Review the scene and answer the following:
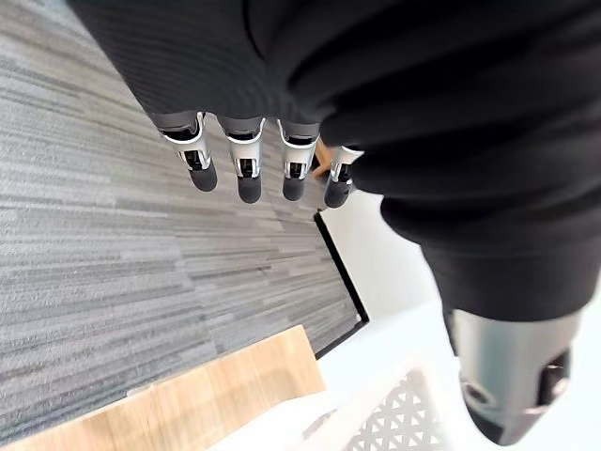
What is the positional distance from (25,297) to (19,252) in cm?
8.8

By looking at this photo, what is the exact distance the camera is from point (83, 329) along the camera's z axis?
0.535 m

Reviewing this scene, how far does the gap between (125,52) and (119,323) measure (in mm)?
671

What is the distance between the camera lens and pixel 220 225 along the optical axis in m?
0.921

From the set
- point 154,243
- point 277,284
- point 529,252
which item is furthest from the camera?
point 277,284

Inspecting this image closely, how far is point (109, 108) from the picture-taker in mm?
811

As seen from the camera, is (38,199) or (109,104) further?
(109,104)

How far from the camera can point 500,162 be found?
4.7 centimetres

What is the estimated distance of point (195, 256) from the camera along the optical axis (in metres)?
0.802

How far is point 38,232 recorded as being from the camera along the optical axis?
55.2 cm

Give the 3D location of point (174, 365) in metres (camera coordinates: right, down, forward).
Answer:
(-0.302, 0.289, 0.632)

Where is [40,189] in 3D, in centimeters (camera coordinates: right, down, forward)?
(-56.7, -9.8, 59.1)

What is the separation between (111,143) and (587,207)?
958 millimetres

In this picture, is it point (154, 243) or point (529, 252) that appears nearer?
point (529, 252)

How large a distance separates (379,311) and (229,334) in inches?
33.78

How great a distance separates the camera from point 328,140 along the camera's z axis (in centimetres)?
6.7

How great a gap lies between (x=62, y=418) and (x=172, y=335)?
0.761ft

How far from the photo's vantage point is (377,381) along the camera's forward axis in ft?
0.590

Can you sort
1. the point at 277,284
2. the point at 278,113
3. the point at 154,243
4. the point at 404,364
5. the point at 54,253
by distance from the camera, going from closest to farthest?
1. the point at 278,113
2. the point at 404,364
3. the point at 54,253
4. the point at 154,243
5. the point at 277,284

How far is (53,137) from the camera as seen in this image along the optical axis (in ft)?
2.166

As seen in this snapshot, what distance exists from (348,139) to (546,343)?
2.67 inches

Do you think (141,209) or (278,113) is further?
(141,209)

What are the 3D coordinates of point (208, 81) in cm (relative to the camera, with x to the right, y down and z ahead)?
(-2.4, -3.7, 6.8)
